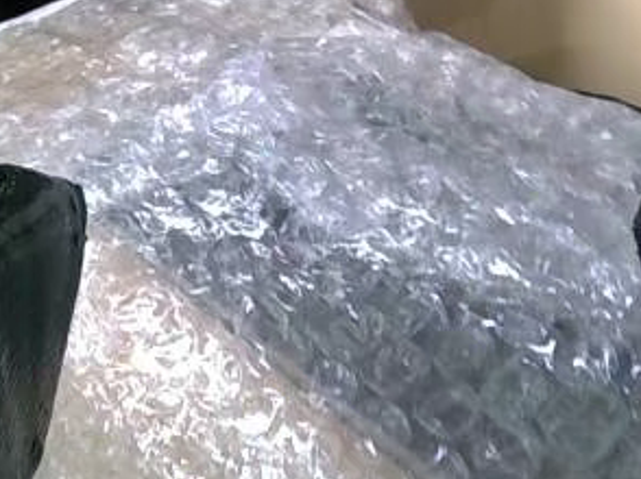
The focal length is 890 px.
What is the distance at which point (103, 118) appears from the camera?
0.207 metres

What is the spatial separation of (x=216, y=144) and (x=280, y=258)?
0.035 meters

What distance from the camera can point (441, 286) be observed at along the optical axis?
15.3cm

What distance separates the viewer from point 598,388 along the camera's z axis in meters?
0.138

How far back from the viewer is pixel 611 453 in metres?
0.132

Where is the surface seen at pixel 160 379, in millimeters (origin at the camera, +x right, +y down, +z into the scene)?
(-29, 25, 166)

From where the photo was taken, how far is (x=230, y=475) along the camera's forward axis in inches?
6.13

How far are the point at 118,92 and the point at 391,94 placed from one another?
6.9cm

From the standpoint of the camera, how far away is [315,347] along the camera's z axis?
153 millimetres

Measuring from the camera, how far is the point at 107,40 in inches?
9.49

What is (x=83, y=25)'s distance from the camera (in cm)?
25.1

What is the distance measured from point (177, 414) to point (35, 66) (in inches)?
4.70

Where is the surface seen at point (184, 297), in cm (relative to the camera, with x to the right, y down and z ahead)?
(-2.5, 1.0, 16.6)

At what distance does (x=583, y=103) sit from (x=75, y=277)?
0.139 m

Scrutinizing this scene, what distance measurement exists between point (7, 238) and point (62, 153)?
0.410 feet

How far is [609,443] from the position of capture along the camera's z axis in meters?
0.133

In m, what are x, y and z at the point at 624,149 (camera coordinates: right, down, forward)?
(0.063, -0.019, 0.186)
